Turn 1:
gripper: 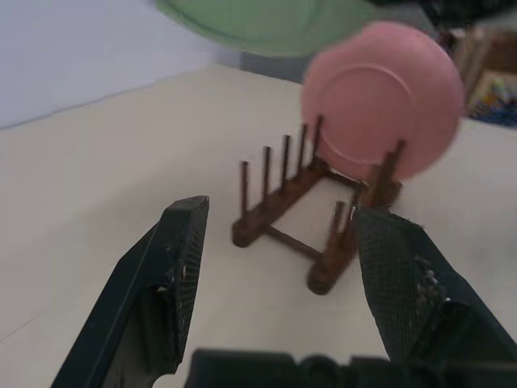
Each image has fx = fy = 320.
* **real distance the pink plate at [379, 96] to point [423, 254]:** 28.3 cm
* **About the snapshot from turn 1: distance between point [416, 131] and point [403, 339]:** 28.8 cm
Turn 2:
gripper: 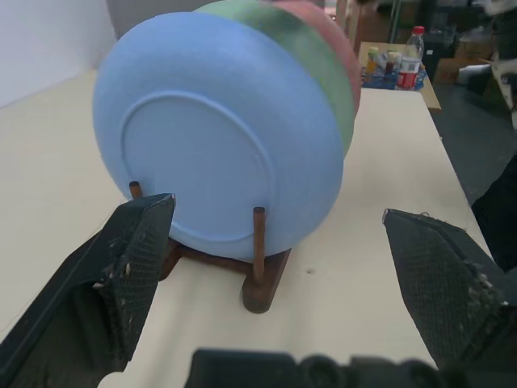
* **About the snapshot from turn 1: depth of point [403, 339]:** 7.1 cm
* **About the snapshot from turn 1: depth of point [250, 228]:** 31.7 cm
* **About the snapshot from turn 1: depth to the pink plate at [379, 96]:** 31.6 cm
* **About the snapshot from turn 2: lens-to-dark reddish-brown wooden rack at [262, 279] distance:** 23.2 cm
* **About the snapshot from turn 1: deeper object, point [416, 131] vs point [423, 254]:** point [416, 131]
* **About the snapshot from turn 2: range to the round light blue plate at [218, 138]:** 17.0 cm
